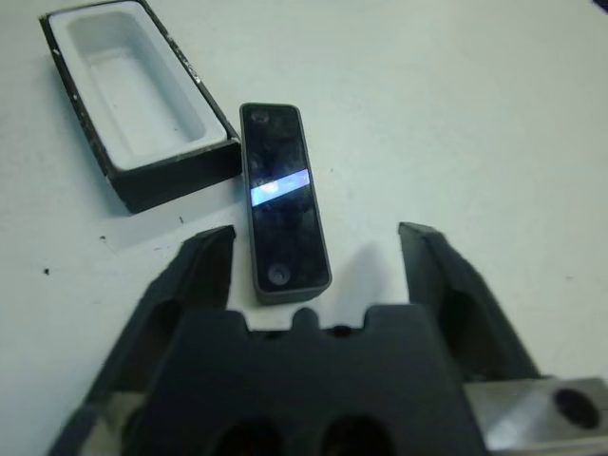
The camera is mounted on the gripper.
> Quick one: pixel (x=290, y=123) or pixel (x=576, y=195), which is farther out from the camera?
pixel (x=576, y=195)
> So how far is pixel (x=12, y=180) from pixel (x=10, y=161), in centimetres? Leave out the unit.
1.0
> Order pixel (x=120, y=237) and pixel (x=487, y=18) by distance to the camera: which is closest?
pixel (x=120, y=237)
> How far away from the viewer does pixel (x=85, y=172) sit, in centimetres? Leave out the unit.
11.6
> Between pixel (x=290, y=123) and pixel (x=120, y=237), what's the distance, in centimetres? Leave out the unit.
8.4
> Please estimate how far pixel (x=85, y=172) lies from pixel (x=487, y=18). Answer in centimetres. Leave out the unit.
32.6
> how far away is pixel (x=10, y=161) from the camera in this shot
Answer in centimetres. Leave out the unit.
11.2
